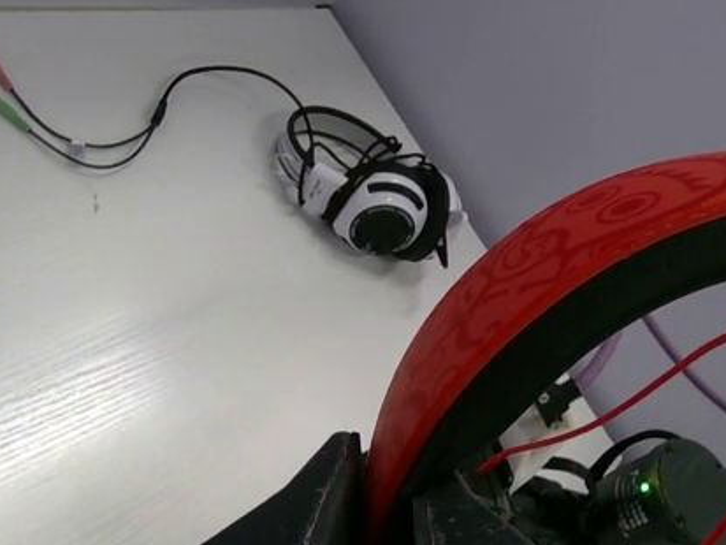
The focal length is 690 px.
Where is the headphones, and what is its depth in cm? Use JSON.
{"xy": [389, 203], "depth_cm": 67.1}
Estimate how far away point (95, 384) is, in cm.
50.1
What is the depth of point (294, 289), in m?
0.661
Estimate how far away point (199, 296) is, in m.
0.589
